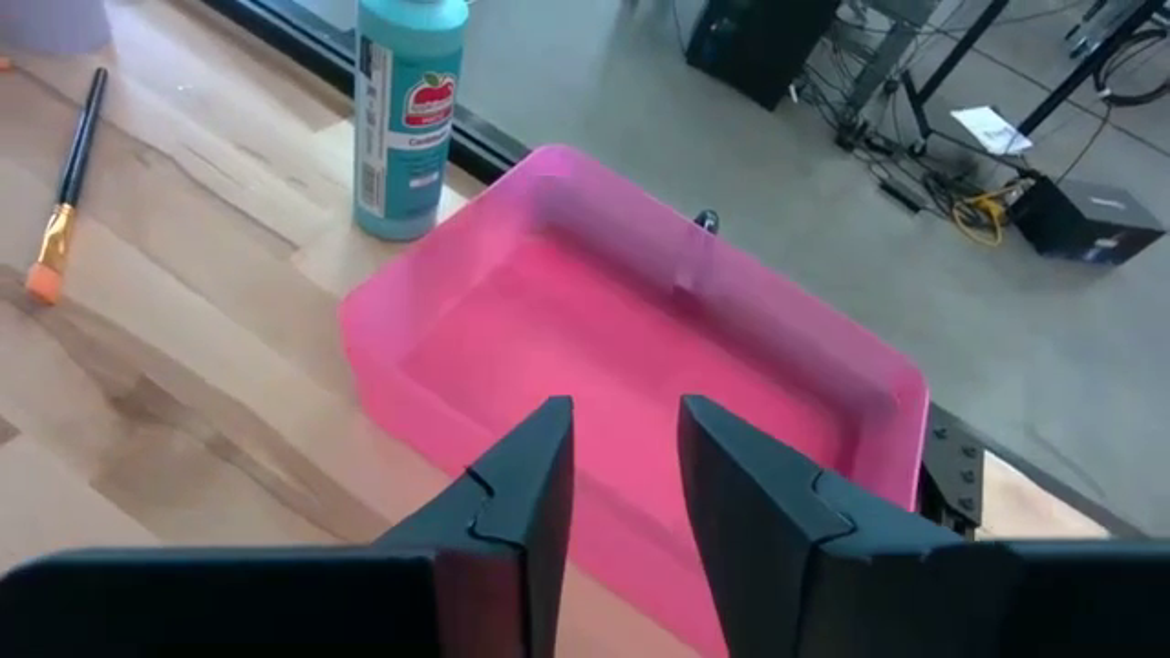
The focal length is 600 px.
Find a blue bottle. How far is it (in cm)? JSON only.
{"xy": [408, 28], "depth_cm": 25.8}
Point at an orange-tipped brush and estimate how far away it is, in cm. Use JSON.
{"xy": [42, 284], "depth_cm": 27.0}
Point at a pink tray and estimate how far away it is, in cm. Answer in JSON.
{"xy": [571, 293], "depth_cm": 37.1}
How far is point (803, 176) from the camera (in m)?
2.271
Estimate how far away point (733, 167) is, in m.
2.168
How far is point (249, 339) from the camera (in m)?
0.290
